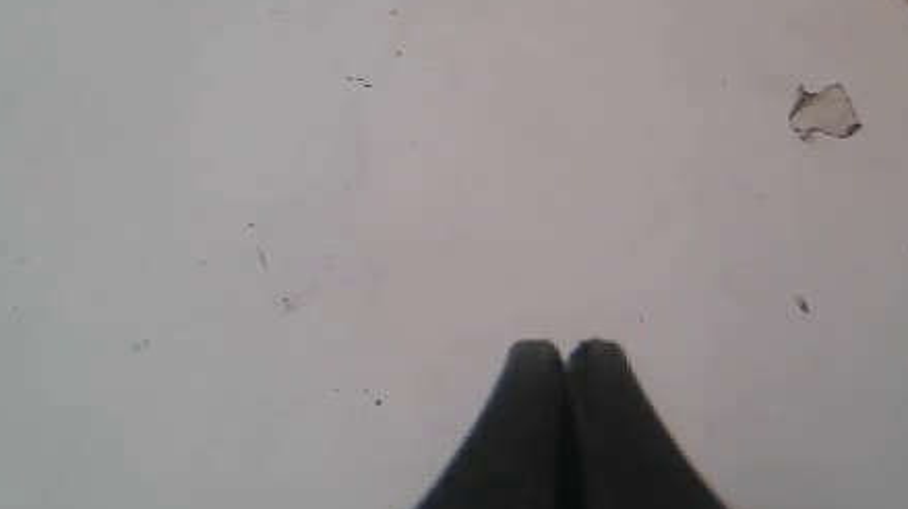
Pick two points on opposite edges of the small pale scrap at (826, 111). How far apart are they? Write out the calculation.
Actual size ≈ 2.0 cm
Opposite edges: (788, 114), (854, 110)
Size in pixels = √((854 - 788)² + (114 - 110)²) = 66 px
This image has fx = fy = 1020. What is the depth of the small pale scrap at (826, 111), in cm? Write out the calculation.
Depth = focal length × actual size / size in pixels = 1020 × 2.0 / 66 = 30.9 cm
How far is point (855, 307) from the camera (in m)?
0.26
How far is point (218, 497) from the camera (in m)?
0.22
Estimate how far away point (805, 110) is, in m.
0.30
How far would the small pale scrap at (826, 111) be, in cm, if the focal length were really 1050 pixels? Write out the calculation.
Depth = focal length × actual size / size in pixels = 1050 × 2.0 / 66 = 31.8 cm
